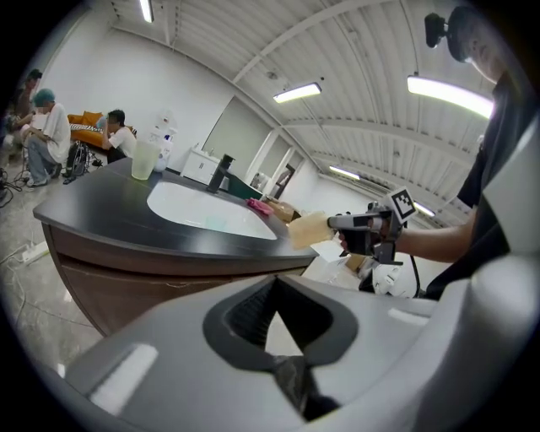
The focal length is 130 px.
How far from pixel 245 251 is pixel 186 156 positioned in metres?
3.539

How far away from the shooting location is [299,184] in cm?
520.6

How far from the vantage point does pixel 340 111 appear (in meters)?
1.934

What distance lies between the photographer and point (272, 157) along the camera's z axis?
423.3 centimetres

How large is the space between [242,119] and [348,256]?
4227 mm

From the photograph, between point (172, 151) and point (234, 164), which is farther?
point (234, 164)

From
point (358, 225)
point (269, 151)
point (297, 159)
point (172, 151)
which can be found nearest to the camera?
point (358, 225)

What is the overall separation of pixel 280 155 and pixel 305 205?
2.342m

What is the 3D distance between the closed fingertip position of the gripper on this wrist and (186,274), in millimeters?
208

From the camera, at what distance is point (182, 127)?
2299mm

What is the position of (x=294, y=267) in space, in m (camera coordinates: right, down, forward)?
(0.080, 0.207, 0.467)

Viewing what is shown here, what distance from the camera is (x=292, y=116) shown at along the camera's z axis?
3077 millimetres

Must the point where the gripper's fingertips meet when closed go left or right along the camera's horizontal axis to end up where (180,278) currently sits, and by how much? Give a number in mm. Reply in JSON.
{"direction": "left", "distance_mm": 189}

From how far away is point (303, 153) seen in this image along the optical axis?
4.687m

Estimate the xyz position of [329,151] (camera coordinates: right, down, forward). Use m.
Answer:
(1.887, -2.091, 3.834)

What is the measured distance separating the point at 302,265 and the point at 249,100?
4.097 metres

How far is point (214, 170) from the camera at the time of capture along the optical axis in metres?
2.828

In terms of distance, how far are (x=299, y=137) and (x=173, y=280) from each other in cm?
484.5

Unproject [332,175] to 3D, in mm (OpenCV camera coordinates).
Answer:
(2442, -1605, 4911)

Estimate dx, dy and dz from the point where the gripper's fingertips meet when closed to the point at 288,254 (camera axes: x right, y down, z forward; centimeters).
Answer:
(4.2, 8.3, 30.1)

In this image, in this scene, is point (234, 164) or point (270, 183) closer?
point (234, 164)

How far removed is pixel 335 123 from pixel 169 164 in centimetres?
395.9

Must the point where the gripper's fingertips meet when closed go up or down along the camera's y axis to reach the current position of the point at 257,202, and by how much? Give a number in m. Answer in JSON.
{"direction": "up", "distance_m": 0.113}

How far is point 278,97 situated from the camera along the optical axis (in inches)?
79.73

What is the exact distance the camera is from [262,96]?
2.690 metres

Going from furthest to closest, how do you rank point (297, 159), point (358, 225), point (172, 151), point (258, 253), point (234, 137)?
point (297, 159) → point (234, 137) → point (172, 151) → point (258, 253) → point (358, 225)

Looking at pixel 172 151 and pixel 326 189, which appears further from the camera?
pixel 326 189
